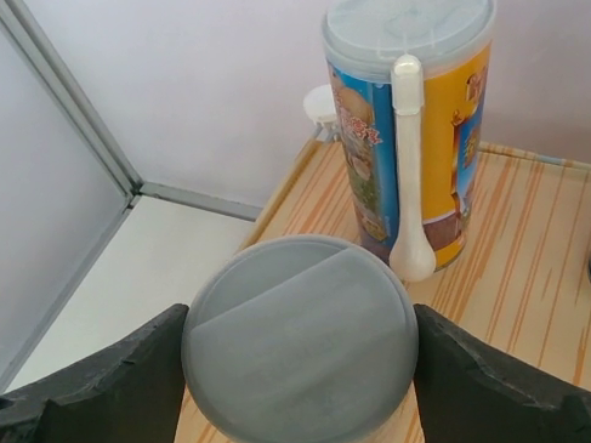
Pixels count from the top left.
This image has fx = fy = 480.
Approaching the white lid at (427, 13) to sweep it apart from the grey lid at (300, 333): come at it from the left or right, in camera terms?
left

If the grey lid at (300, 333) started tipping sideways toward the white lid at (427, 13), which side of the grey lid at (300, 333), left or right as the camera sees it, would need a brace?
right

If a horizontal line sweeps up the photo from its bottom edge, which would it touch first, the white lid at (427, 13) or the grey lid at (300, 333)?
the grey lid

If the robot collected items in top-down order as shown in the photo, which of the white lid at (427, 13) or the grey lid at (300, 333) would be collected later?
the grey lid

